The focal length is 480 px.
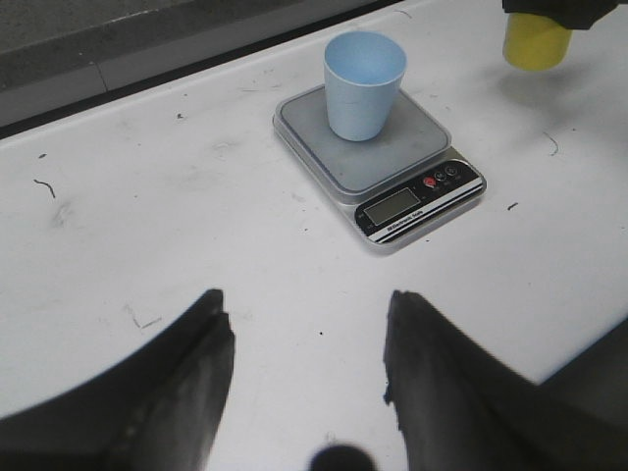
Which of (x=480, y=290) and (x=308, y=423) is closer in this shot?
(x=308, y=423)

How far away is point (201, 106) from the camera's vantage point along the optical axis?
22.05 inches

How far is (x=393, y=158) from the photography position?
47.4 centimetres

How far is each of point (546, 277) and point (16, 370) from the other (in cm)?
45.5

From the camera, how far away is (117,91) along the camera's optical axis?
0.565 m

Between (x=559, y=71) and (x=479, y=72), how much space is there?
0.104 metres

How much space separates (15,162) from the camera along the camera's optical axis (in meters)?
0.502

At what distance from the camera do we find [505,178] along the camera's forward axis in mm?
512

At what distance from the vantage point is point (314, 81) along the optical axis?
0.592 meters

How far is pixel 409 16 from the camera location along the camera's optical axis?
2.227ft

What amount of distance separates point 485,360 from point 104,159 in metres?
0.499

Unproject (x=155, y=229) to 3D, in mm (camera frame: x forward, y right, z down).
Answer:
(461, -152, 15)

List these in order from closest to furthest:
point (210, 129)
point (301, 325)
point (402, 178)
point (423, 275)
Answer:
point (301, 325) → point (423, 275) → point (402, 178) → point (210, 129)

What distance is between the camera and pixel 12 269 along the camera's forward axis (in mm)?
431

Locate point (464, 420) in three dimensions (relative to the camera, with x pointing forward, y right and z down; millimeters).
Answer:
(80, 25, 34)

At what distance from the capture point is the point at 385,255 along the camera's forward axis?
452 mm

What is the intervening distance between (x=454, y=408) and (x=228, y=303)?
35.3 centimetres

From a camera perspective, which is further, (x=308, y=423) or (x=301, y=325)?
(x=301, y=325)

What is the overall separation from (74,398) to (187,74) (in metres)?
0.570

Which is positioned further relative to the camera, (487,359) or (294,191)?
(294,191)

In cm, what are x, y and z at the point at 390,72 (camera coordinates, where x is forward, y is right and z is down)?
(44.6, 6.9, -13.1)

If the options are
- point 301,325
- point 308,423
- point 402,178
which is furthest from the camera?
point 402,178

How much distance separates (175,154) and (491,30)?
45.6 centimetres
